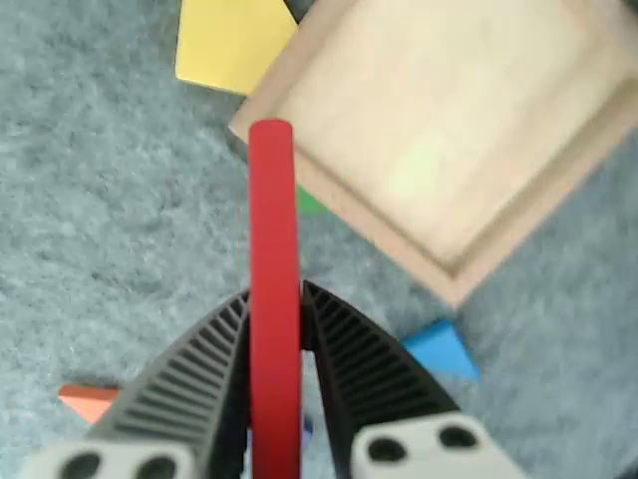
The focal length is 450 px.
Checking: how far is point [128, 219] from my camera right now (centimetres)? -> 20.4cm
Could you tell me how far apart point [401, 280] and point [432, 250] really are (centimetres)? -> 2.0cm
From the camera's point of view, is point [232, 304] or point [432, 250] farther away? -> point [432, 250]
